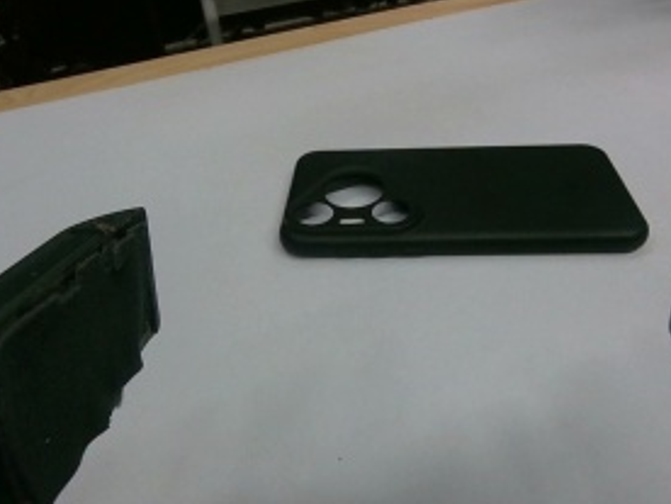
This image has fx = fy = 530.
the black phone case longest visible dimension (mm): 161
